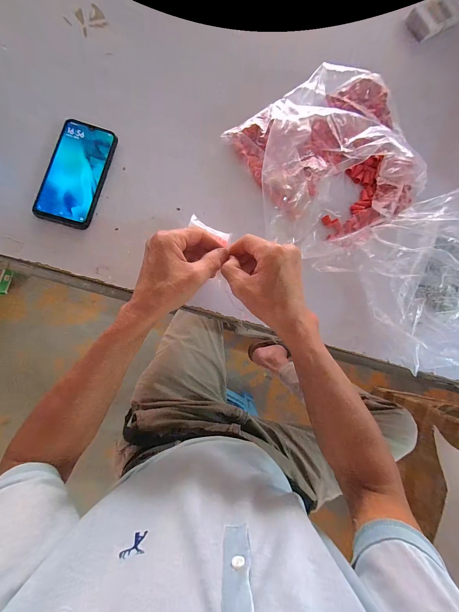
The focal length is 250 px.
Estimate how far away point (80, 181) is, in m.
0.37
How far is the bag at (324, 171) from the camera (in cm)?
39.3
